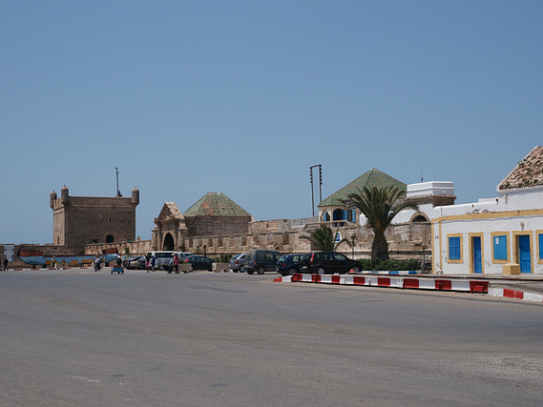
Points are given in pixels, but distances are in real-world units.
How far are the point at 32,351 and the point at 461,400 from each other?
6.29 metres

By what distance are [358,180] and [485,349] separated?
56688 millimetres

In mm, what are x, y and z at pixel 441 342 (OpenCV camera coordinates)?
(2722, 2234, 10239)

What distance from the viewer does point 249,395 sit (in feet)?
21.5

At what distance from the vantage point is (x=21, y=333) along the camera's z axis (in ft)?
38.1

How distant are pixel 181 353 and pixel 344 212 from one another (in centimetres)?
5531

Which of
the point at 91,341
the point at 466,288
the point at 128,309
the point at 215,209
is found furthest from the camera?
the point at 215,209

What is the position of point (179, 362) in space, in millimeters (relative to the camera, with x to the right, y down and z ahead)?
(-1215, 2113, 8423)

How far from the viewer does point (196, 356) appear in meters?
8.96

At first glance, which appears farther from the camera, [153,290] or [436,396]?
[153,290]

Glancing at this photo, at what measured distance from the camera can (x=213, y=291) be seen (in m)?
23.8

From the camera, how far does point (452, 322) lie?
13.1m

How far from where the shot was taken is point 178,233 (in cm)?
7275

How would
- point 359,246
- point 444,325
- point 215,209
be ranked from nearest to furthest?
point 444,325 → point 359,246 → point 215,209

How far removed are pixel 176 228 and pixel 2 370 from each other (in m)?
66.5

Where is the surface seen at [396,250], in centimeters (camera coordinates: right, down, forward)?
(786, 294, 4013)

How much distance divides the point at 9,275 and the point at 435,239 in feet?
95.9

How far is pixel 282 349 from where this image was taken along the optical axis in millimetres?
9550

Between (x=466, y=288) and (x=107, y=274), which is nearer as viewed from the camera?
(x=466, y=288)

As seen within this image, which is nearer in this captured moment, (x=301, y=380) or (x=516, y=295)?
(x=301, y=380)

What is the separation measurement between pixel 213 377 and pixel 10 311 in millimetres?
10660

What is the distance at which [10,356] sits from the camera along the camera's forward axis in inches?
352

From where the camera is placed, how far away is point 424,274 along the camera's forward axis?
1334 inches
